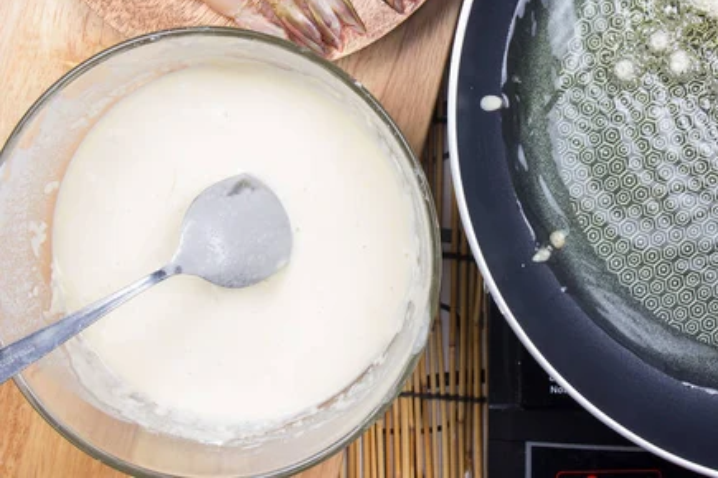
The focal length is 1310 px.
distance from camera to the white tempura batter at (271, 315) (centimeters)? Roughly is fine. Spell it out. Forty-nine centimetres.
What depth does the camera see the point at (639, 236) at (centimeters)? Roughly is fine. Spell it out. Fifty centimetres.
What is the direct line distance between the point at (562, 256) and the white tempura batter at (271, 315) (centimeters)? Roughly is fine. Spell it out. Eleven centimetres.
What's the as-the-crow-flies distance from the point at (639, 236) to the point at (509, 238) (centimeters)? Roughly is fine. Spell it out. Five centimetres.
